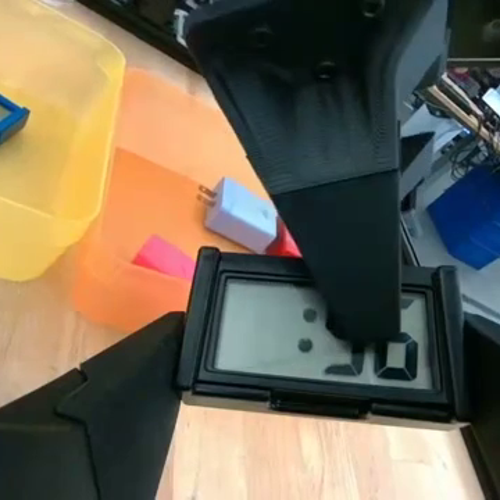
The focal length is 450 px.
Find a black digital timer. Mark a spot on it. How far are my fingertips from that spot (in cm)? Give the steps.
Where the fingertips would meet: at (314, 329), depth ≈ 10.9 cm
Black digital timer: at (264, 356), depth ≈ 9.3 cm
Forward = object depth - fingertip depth = 9.3 - 10.9 = -1.6 cm
Right of the fingertips ≈ -1.2 cm
Down from the fingertips ≈ 0.3 cm
Total distance = √(forward² + right² + down²) = √((-1.6)² + (-1.2)² + 0.3²) = 2.0 cm
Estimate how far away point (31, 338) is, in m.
0.234
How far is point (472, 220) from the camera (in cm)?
305.5
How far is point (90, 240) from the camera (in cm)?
23.0
